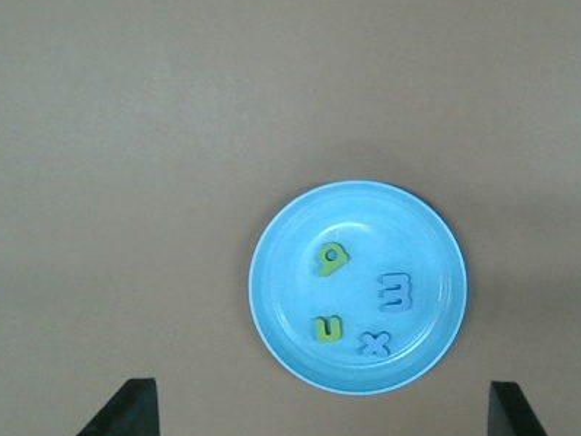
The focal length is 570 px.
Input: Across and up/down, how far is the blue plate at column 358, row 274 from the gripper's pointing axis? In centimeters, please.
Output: right: 1 cm / down: 4 cm
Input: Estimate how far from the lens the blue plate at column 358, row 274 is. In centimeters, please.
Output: ~54 cm
